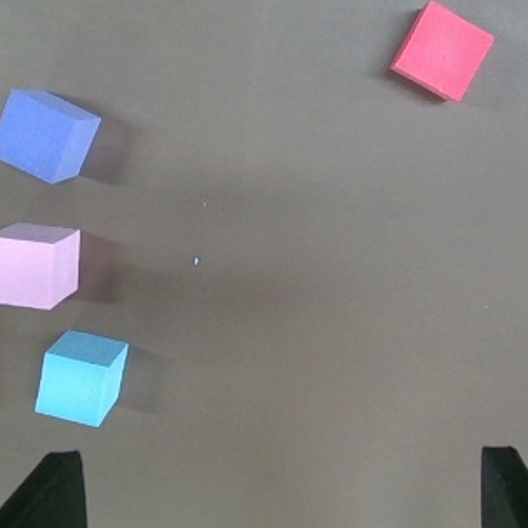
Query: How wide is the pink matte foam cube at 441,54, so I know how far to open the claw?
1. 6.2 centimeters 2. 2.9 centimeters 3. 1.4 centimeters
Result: 1. 6.2 centimeters
